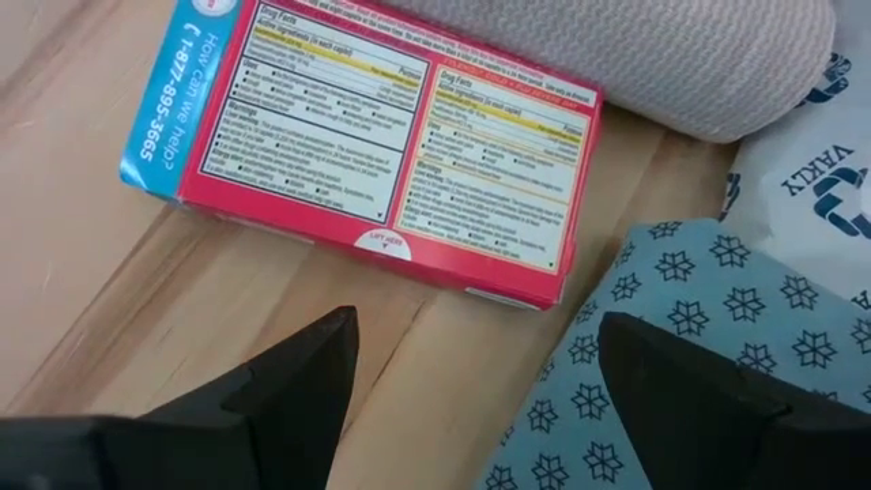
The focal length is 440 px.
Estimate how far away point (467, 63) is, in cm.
14.1
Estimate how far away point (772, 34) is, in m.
0.133
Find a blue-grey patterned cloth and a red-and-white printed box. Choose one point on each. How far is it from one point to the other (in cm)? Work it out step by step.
Blue-grey patterned cloth: at (711, 289), depth ~ 12.4 cm
Red-and-white printed box: at (374, 136), depth ~ 13.3 cm
Gap across the image ~ 10.6 cm
Depth gap = 13.3 - 12.4 = 0.9 cm
Distance = sqrt(gap across the image**2 + depth gap**2) = sqrt(10.6**2 + 0.9**2) = 10.6 cm
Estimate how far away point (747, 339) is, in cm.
11.9
